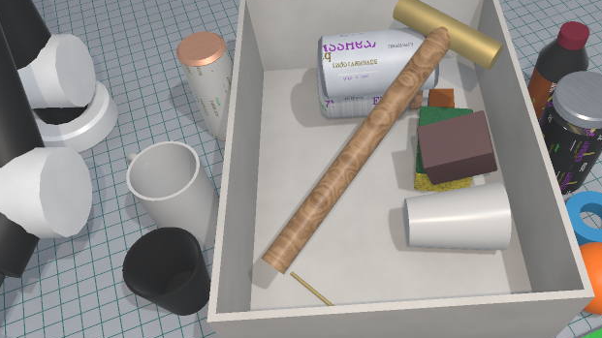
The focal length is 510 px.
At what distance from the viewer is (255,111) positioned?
63.6 centimetres

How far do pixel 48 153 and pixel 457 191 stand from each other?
1.238ft

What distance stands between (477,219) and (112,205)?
0.42 m

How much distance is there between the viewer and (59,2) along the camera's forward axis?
34.26 inches

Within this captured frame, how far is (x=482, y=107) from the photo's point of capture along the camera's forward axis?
63.9cm

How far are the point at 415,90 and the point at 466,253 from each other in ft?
0.60

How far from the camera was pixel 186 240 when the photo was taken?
512mm

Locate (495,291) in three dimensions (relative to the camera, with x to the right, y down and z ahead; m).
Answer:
(0.198, 0.125, 0.500)

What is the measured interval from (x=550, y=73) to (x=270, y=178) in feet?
1.11

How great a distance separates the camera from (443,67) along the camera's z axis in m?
0.69

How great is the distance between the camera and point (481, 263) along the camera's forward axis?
1.703 feet

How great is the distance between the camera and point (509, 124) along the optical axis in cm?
54.2

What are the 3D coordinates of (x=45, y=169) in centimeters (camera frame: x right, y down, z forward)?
(-21.5, 0.1, 45.8)

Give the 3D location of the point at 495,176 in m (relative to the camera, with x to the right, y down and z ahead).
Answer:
(0.227, 0.009, 0.578)

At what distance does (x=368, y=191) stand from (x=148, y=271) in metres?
0.25

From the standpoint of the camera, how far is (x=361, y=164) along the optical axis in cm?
46.4

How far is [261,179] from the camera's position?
0.62m
